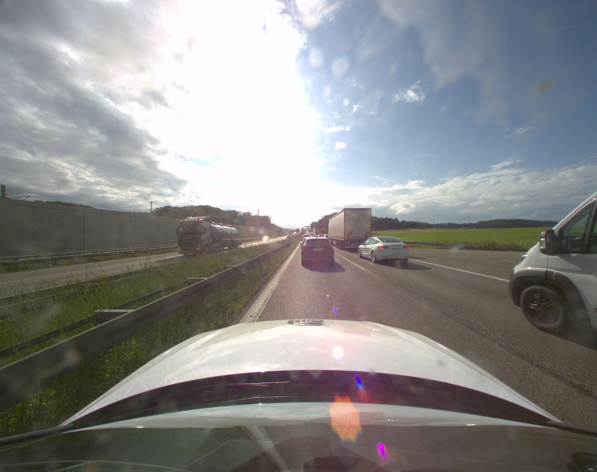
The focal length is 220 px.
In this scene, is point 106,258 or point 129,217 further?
point 129,217

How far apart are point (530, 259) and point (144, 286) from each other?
6229 mm

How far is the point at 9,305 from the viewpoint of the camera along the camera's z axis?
3.22 metres

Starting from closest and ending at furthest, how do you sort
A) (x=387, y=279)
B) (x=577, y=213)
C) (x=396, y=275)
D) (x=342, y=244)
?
(x=577, y=213)
(x=387, y=279)
(x=396, y=275)
(x=342, y=244)

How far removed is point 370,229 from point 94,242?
3127 centimetres

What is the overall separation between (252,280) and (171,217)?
1638 inches

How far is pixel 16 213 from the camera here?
63.0ft

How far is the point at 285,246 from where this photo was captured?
22203mm

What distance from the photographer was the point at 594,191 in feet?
9.20

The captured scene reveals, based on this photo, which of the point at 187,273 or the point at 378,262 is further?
the point at 378,262

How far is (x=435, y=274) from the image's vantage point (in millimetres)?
8305

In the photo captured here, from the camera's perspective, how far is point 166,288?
12.7ft

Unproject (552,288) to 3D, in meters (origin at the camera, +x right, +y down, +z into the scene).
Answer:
(3.73, 0.79, 3.34)

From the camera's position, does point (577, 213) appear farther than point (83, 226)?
No

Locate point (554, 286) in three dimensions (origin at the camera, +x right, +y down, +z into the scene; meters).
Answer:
(3.76, 0.76, 3.33)

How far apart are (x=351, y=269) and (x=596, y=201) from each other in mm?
7528

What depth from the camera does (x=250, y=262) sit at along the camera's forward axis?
7.79 m

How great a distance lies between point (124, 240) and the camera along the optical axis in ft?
100

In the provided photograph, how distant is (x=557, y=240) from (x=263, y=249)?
10.8 meters

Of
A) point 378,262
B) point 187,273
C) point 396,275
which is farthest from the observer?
point 378,262

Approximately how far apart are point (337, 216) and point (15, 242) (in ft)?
96.7

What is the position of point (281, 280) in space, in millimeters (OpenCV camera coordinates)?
(-736, 1545, 7622)

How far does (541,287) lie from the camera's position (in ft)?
11.3
